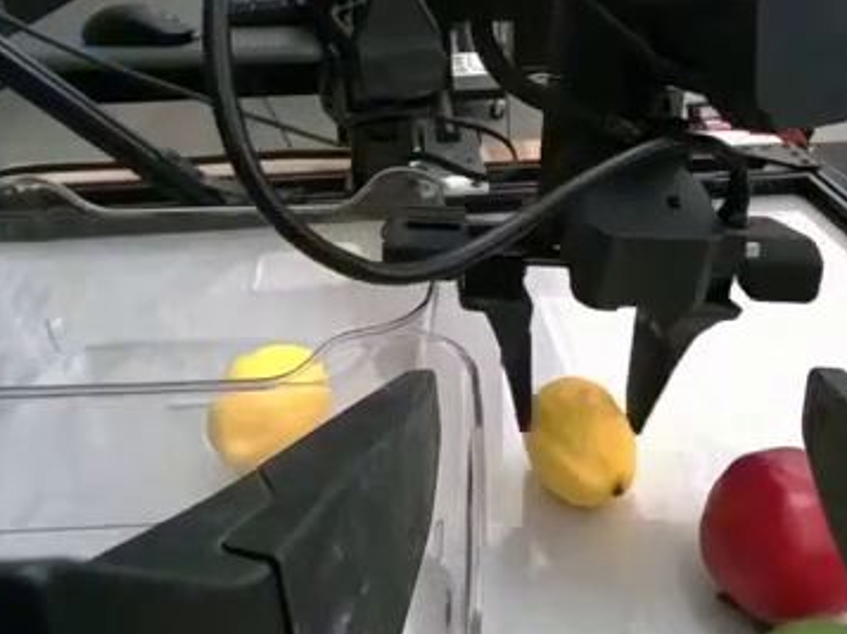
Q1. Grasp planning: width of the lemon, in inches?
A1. 2.0 inches

